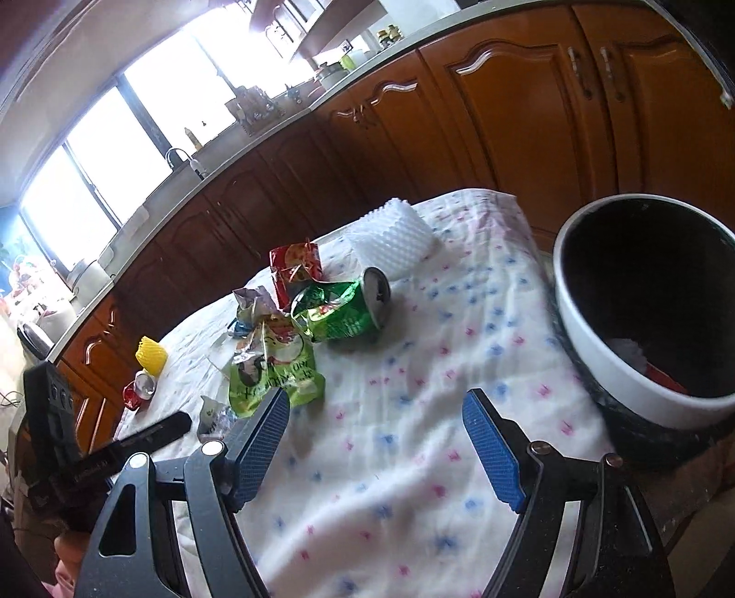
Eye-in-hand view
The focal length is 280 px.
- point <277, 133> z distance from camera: 115.5cm
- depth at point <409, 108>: 72.1cm
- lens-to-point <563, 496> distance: 4.9cm
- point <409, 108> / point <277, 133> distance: 78.9cm
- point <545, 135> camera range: 45.1cm
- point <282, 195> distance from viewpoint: 132.0cm
